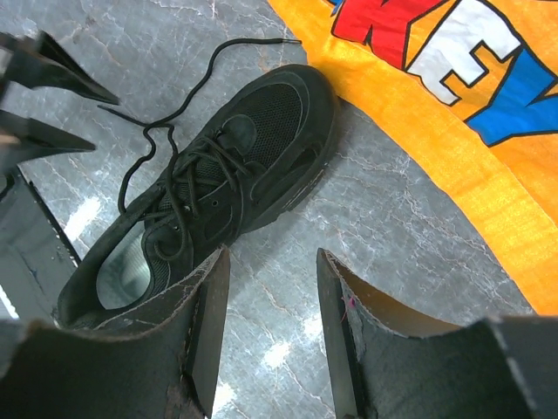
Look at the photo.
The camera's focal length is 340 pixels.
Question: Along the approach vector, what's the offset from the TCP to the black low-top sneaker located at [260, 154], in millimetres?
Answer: 106

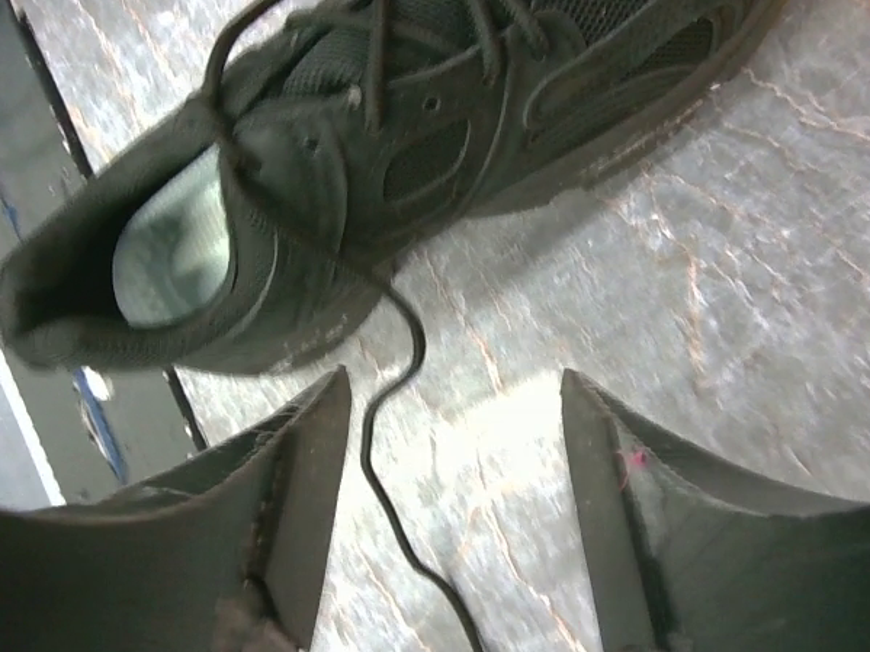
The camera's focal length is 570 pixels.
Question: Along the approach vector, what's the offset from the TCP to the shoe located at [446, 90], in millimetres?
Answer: 49

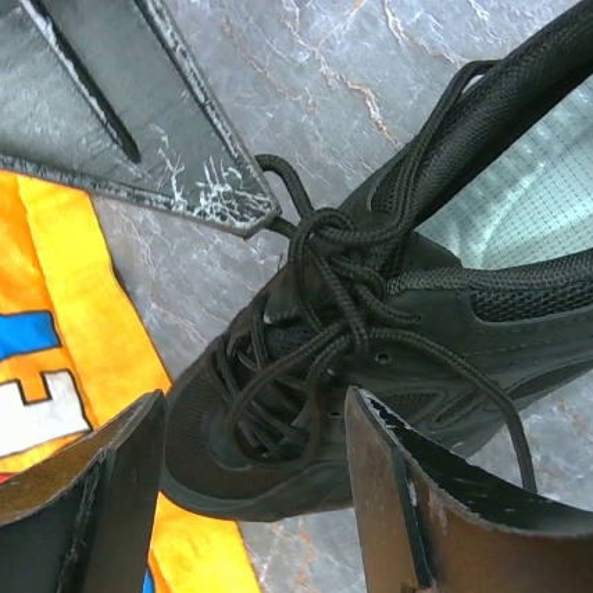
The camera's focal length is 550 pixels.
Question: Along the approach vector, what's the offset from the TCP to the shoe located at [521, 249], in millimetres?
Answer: 53

